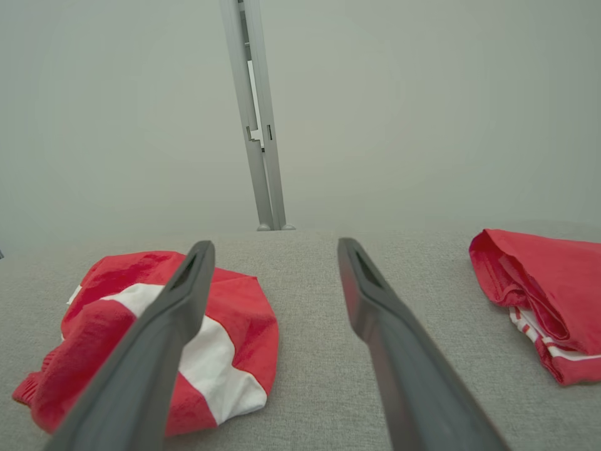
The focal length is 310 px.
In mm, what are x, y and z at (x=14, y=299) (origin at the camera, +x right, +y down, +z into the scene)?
(-399, 104, 383)

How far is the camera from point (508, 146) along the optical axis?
2.338 feet

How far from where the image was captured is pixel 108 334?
0.545 feet

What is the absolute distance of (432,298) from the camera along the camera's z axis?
1.059 feet

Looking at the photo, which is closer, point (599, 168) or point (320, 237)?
point (320, 237)

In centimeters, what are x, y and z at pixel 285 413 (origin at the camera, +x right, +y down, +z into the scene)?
(-1.1, 13.7, 22.5)

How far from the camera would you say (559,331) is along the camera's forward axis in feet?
0.814

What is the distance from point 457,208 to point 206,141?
63.9 cm

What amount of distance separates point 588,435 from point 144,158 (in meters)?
0.909

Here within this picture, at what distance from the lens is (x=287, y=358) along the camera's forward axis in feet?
0.871

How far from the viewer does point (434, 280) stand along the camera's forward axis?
350mm

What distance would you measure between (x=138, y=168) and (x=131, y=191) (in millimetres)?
81

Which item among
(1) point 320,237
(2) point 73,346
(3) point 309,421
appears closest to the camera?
(2) point 73,346

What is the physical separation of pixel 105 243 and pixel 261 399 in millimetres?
461

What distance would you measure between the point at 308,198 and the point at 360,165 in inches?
5.92

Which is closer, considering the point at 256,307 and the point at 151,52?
the point at 256,307

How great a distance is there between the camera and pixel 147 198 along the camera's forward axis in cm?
85.3

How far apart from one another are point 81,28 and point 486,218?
3.538 feet

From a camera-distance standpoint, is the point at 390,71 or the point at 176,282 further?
the point at 390,71

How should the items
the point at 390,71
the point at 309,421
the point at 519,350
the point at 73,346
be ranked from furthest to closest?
the point at 390,71 → the point at 519,350 → the point at 309,421 → the point at 73,346

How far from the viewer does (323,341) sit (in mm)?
280

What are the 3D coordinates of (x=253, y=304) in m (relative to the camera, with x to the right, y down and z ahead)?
(-0.042, 0.071, 0.277)

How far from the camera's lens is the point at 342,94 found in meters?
0.690
